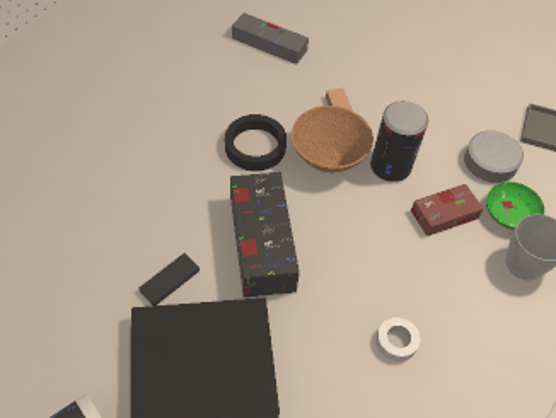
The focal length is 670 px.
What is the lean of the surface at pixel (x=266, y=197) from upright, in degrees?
90
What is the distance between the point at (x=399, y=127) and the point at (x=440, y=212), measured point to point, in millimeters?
143
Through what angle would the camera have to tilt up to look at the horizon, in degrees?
56
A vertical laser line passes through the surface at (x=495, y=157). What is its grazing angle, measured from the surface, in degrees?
89
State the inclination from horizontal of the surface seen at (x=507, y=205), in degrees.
2
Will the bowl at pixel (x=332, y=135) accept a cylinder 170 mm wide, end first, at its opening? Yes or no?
No
